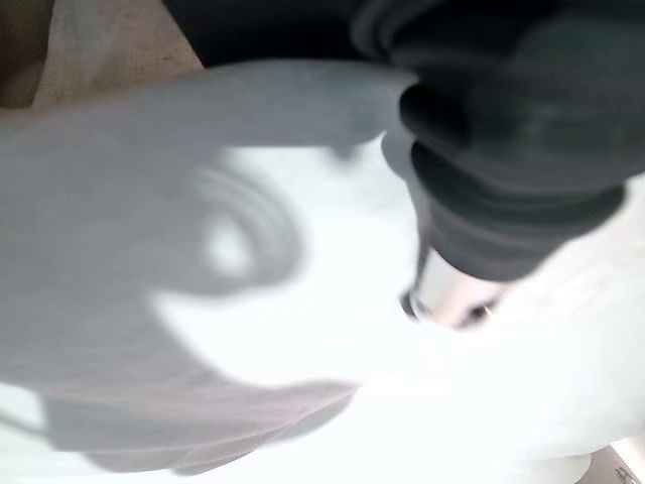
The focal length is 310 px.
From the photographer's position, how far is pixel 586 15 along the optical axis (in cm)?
9.1

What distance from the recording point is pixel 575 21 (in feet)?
0.302

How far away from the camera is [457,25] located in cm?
10.2
